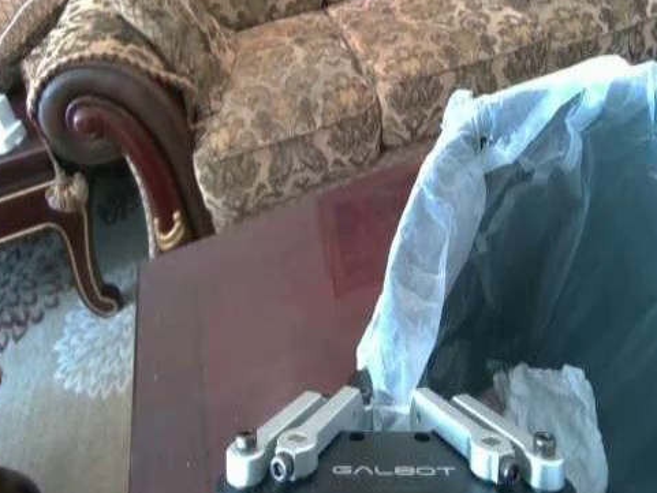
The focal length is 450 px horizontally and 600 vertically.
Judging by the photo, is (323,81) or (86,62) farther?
(323,81)

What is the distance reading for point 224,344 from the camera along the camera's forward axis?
0.71m

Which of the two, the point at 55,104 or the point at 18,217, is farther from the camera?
the point at 18,217

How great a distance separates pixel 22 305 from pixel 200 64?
929 mm

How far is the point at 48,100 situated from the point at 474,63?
43.52 inches

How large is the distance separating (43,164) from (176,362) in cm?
77.7

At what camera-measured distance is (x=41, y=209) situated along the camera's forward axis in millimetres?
1272

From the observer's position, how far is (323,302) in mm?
734

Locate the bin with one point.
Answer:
(624, 312)

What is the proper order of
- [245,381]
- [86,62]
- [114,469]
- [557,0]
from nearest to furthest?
[245,381], [86,62], [114,469], [557,0]

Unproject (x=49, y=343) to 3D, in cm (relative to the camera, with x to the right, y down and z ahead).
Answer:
(-88.7, 23.2, 147.8)

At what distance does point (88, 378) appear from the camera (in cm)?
138.1

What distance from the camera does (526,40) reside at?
4.200ft

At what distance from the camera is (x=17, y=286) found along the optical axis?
1638 millimetres

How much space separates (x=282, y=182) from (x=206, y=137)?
0.22 metres

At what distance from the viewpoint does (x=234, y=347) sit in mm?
706

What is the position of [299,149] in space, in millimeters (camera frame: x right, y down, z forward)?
(-76, -202, 1236)

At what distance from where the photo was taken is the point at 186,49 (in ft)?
4.03
